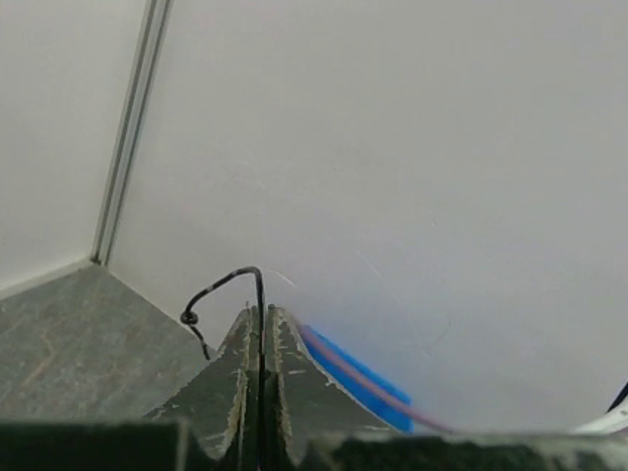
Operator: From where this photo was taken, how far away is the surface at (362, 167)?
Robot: 832mm
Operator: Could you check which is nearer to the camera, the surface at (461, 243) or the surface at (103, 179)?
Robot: The surface at (461, 243)
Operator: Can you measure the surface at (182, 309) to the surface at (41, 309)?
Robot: 244mm
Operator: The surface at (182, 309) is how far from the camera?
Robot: 1034mm
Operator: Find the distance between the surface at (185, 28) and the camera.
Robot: 902mm
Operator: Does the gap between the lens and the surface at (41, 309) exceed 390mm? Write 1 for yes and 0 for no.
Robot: 1
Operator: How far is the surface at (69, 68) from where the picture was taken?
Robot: 821mm
